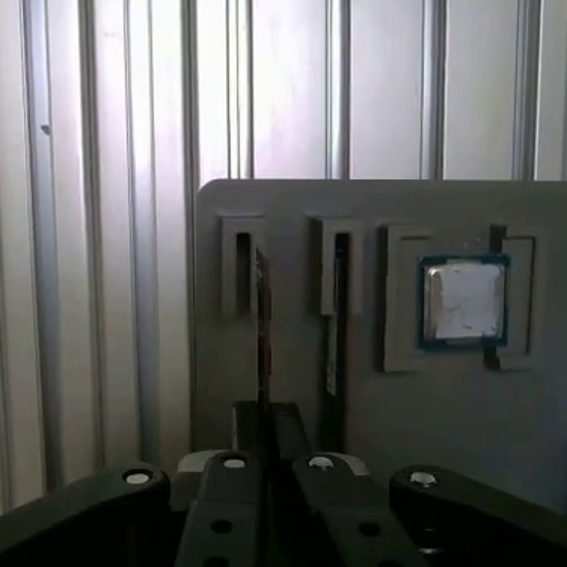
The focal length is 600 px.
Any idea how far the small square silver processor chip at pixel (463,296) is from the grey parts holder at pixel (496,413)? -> about 2.2 in
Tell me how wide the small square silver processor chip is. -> about 1.3 in
